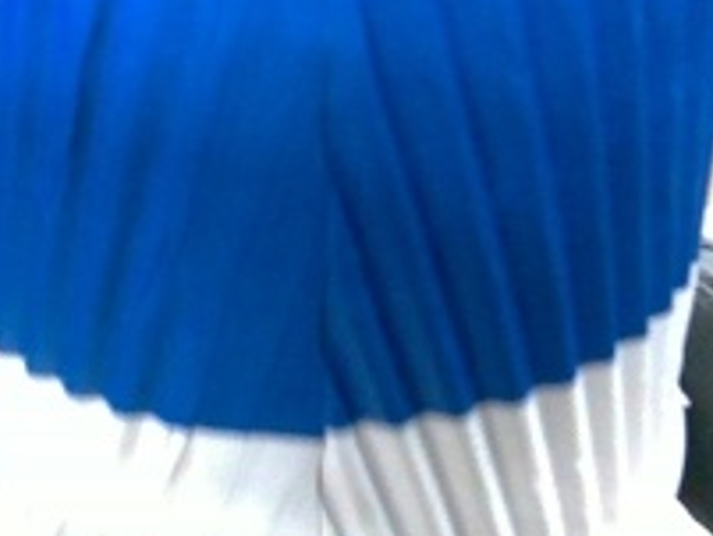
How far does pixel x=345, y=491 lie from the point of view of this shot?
56 mm
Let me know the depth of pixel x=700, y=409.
88 mm
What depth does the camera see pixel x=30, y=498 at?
62 mm
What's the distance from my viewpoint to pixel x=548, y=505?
64 mm
